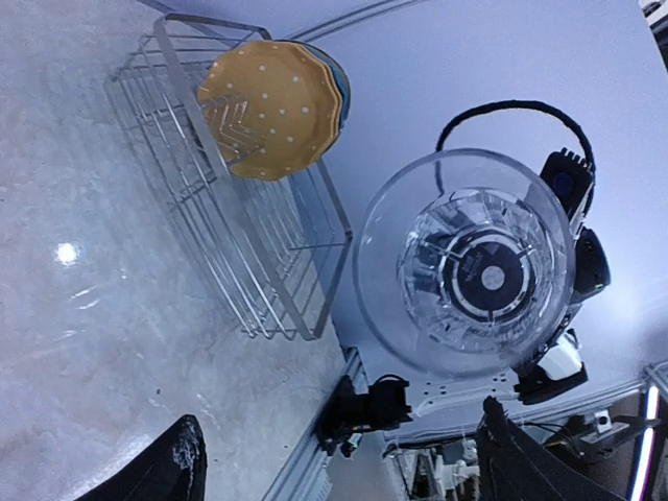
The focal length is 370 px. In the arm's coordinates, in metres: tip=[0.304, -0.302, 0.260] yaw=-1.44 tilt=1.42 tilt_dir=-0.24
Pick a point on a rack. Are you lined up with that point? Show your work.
Rack: pixel (263, 253)
Spot straight below the gripper: (13, 421)
Error right in the image: about 0.128 m
Error up in the image: about 0.217 m
Image right, in the arm's axes = (cos(yaw), sin(yaw)) = (cos(-1.44), sin(-1.44)) = (0.130, -0.991)
Image up, in the arm's axes = (-sin(yaw), cos(yaw)) = (0.991, 0.130)
Move = error right * image right + error up * image up = 0.128 * (0.130, -0.991) + 0.217 * (0.991, 0.130) = (0.232, -0.099) m
New position = tip + move = (0.304, -0.302) + (0.232, -0.099) = (0.536, -0.401) m
Length of the move = sqrt(0.232^2 + (-0.099)^2) = 0.252 m
Lined up (within 0.02 m)? 0.252 >= 0.02, so no
